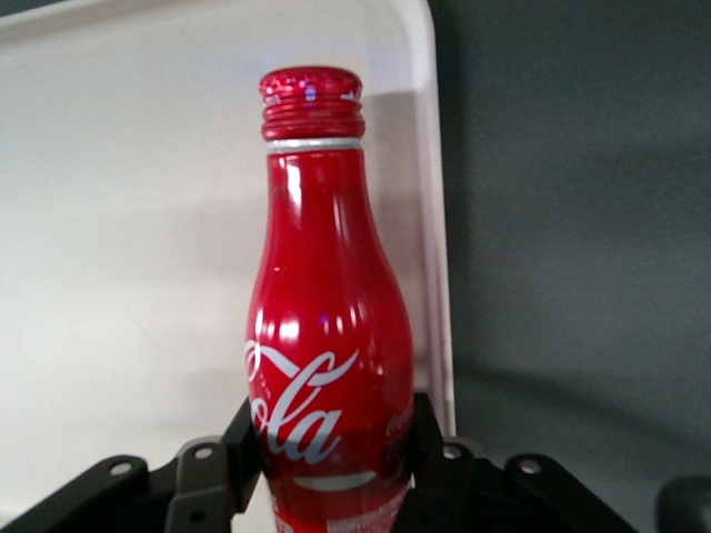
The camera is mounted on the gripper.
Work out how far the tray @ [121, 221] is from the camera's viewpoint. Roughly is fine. About 0.19m
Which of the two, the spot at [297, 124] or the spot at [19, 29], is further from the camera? The spot at [19, 29]
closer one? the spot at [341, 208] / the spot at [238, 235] The spot at [341, 208]
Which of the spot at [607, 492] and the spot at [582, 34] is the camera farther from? The spot at [607, 492]
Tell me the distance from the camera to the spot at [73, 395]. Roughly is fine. About 0.22m
